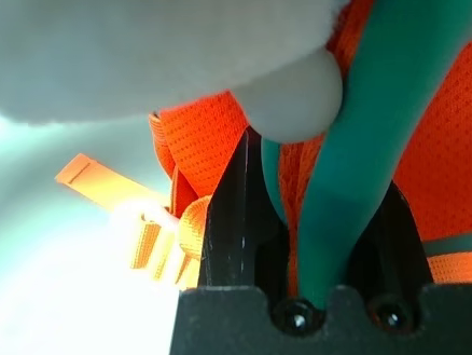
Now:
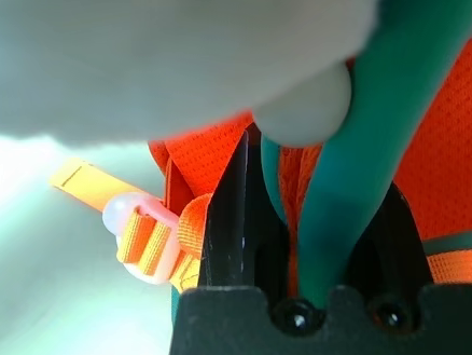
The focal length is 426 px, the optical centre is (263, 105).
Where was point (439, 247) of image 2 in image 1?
[440, 249]
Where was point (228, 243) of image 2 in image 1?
on the gripper
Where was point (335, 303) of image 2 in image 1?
on the gripper
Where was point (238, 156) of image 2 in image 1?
on the gripper
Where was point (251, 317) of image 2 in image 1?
on the gripper
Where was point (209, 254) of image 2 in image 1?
on the gripper
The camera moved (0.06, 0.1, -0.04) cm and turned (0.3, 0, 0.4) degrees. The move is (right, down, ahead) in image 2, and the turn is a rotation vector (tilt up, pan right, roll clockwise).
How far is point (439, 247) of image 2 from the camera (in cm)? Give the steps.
Match in image 1: (440, 249)
Lens distortion: small
Without the rotation = (440, 249) rotated by (-0.3, 0, -0.4) degrees = (441, 250)
Disparity in y = 250 - 247 = 3 px, too small to triangulate
Depth by eye ≈ 13.0 cm
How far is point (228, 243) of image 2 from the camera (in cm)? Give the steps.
Match in image 1: it moves with the camera, so can't triangulate
Depth by eye ≈ 8.0 cm
